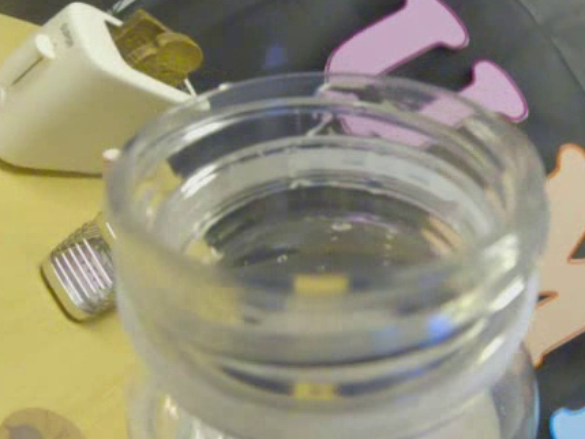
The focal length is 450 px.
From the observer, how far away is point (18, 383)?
26.7cm

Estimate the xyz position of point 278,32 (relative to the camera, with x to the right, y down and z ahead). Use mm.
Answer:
(-35, -414, 790)

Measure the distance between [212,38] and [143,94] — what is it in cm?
48.9

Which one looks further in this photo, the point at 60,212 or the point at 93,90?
the point at 60,212

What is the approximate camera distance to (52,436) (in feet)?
0.84

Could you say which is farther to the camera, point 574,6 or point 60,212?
point 574,6

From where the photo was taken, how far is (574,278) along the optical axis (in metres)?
0.65

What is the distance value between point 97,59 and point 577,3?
2.766 feet

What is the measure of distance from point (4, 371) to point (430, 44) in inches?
32.09

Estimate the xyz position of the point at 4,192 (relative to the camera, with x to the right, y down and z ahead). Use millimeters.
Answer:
(-281, -39, 371)

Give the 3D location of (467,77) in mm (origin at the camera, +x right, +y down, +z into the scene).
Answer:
(297, -298, 713)

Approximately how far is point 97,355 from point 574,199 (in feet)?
2.43

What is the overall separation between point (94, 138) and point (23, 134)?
85 mm

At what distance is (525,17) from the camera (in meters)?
0.68

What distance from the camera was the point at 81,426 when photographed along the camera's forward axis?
0.29 meters

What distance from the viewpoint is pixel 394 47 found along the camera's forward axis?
29.41 inches

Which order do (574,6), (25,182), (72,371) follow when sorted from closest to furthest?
(72,371), (25,182), (574,6)

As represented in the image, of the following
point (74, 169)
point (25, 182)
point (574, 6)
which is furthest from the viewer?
point (574, 6)

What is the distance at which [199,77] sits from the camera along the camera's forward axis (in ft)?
2.69

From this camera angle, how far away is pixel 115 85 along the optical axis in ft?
1.21

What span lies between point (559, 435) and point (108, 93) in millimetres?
916

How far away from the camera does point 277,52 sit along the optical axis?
792mm
